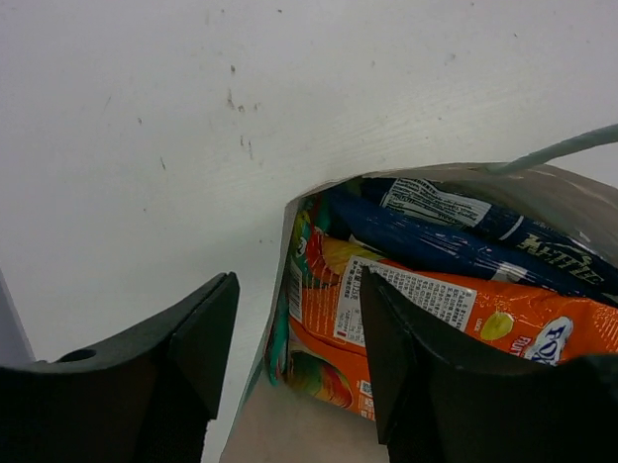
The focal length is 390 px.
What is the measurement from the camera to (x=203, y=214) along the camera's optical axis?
40.1 centimetres

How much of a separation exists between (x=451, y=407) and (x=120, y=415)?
0.05 meters

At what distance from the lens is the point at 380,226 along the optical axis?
18.8 cm

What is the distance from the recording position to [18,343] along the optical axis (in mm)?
445

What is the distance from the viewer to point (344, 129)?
37.9 centimetres

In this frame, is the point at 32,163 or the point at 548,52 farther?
the point at 32,163

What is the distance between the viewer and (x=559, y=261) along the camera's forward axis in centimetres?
17.7

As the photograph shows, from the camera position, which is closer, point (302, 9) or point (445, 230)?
point (445, 230)

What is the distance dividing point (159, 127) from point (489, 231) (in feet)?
1.09

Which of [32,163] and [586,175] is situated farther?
[32,163]

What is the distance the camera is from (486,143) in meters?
0.37

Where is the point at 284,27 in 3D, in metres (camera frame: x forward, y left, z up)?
(0.371, 0.023, 0.197)

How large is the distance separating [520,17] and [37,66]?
1.563ft

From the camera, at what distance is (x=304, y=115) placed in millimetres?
380

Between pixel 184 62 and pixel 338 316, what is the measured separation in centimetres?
31.2

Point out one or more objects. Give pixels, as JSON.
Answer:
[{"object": "orange packet", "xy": [439, 310]}]

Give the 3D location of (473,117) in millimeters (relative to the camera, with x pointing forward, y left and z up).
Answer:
(369, -160, 111)

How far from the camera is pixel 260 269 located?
404 mm
